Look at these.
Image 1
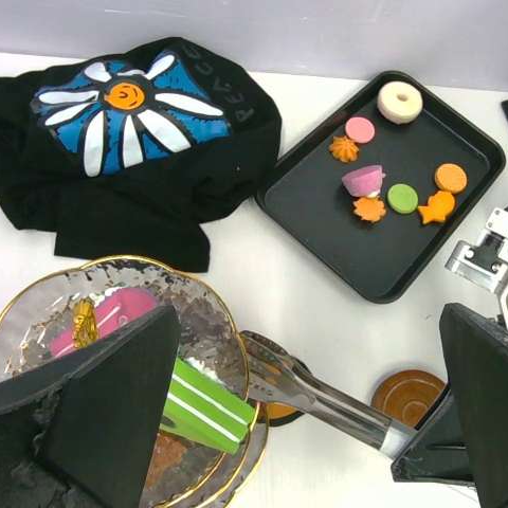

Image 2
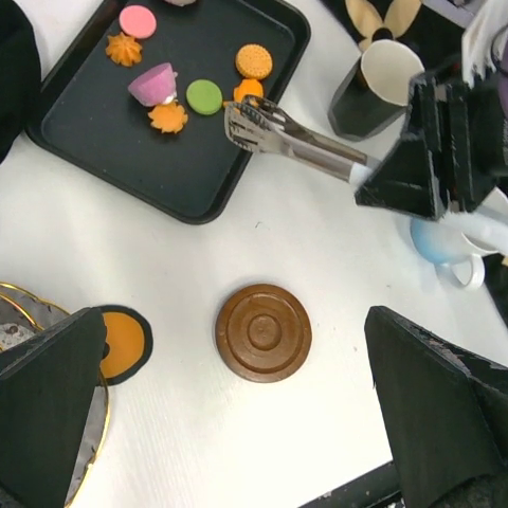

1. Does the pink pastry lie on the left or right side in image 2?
left
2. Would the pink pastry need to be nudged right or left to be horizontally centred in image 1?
left
